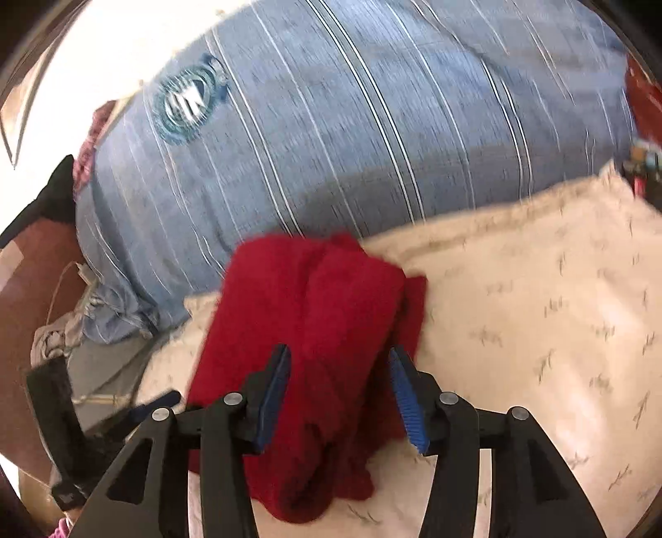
> what depth is the spot at (x=175, y=380) at
~30.1 centimeters.
> I need the depth offset of the spot at (x=369, y=242) relative to the spot at (x=397, y=92), please.
~10.2 centimeters.
> Now determine: the spot at (x=452, y=354) or the spot at (x=310, y=99), which is farther from the camera?
The spot at (x=310, y=99).
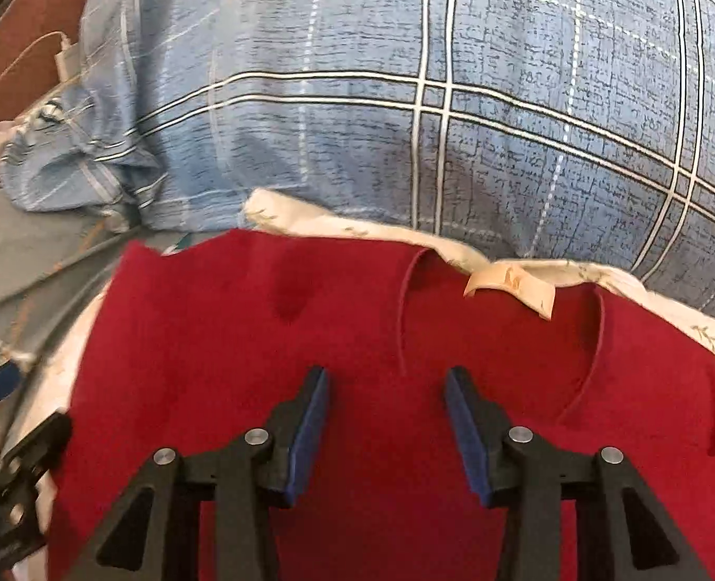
> what depth is the spot at (x=554, y=329) at
~13.1 centimeters.
> I need the depth offset of the spot at (x=264, y=277) relative to the spot at (x=198, y=477), please.
~9.3 centimeters.
> Now determine: the spot at (x=326, y=411) or the spot at (x=299, y=444), which is farther from the camera?
The spot at (x=326, y=411).
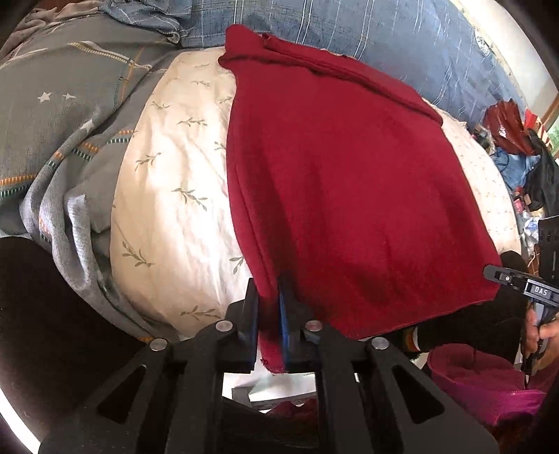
> what depth is the spot at (x=336, y=240) at
~13.0 centimeters.
> I need the depth offset of the spot at (x=374, y=176) relative to the spot at (x=354, y=284), please.
~3.5 centimeters.
> Now determine: the spot at (x=348, y=112) or the spot at (x=224, y=296), which is farther from the camera?
The spot at (x=348, y=112).
